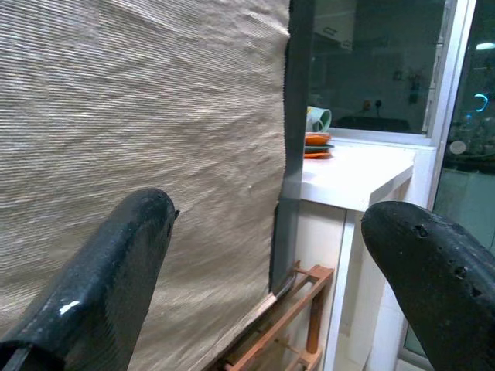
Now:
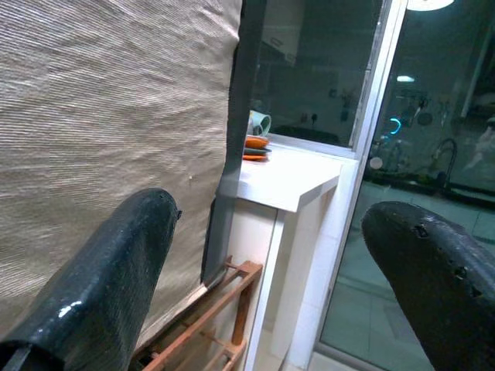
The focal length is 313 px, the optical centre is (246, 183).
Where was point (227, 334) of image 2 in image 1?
[301, 341]
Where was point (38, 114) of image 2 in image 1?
[96, 142]
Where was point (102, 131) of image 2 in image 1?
[158, 150]
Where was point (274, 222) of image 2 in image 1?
[343, 223]
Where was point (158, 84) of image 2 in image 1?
[208, 96]
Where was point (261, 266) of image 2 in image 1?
[332, 270]
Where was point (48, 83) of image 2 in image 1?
[103, 112]
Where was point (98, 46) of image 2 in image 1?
[147, 68]
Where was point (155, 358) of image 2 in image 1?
[229, 369]
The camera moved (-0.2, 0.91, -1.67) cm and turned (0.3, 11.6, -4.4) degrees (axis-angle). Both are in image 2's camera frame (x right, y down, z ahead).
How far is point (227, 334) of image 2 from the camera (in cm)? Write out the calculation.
In image 1: (301, 341)
Lens distortion: small
With the camera's turn undone = (301, 341) rotated by (-0.3, -11.6, 4.4) degrees = (225, 343)
Disparity in y = 343 − 334 = 9 px, too small to triangulate
Depth ≈ 63.6 cm
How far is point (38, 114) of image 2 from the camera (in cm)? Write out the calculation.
In image 1: (96, 142)
Lens distortion: small
With the camera's turn undone = (96, 142) rotated by (-0.3, -11.6, 4.4) degrees = (13, 123)
Disparity in x = 13 − 38 = -25 px
Pixels from centre = 13 − 246 = -233 px
Depth = (focal length × move right − pixels from centre × move ahead) ÷ disparity = (313 × (-0.2) − (-233) × (-1.67)) ÷ (-25) = (-62.6 − 389.11) ÷ (-25) = -451.71 ÷ (-25) = 18.1 cm
